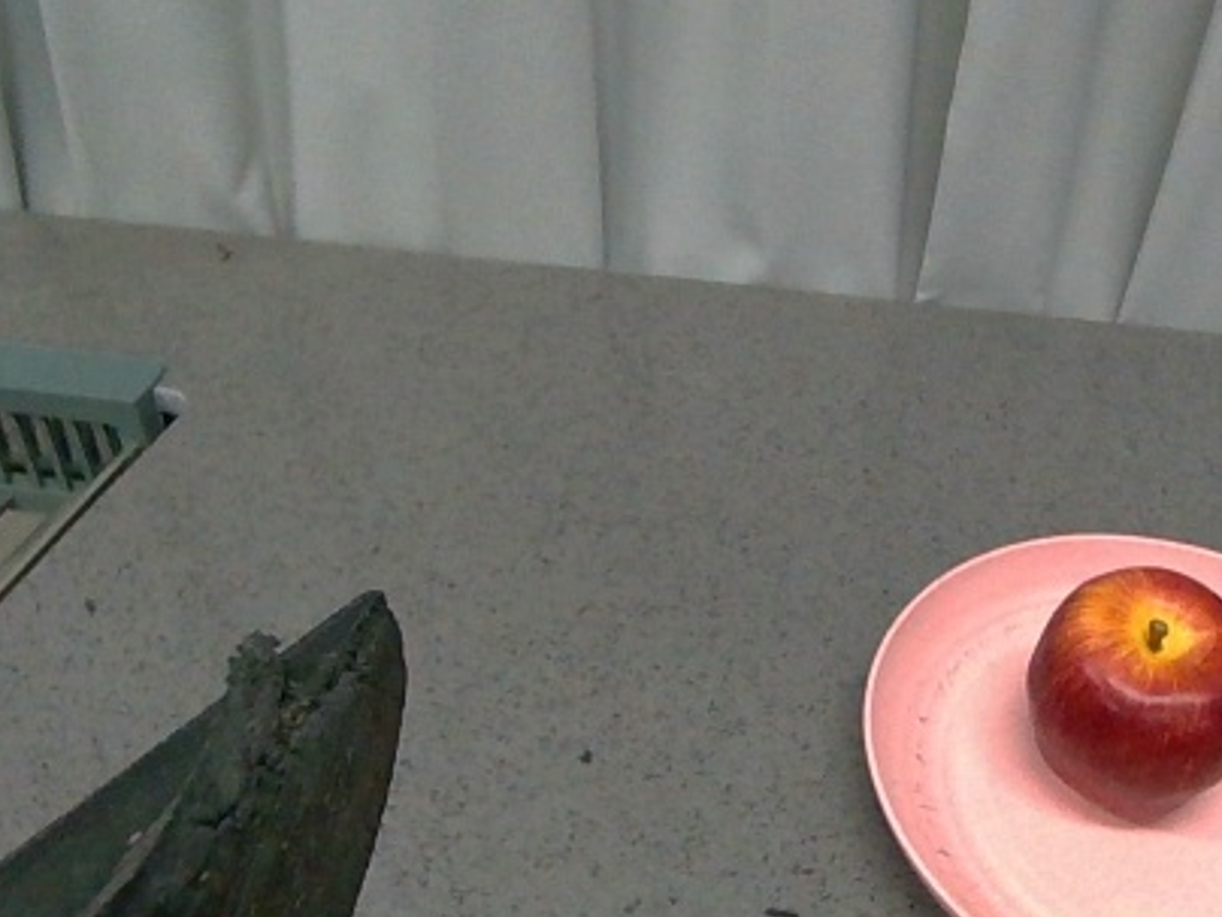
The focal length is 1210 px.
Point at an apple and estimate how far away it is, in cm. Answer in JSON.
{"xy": [1144, 670], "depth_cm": 39.8}
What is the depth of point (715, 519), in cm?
56.8
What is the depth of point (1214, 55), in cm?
64.4
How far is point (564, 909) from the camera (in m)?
0.39
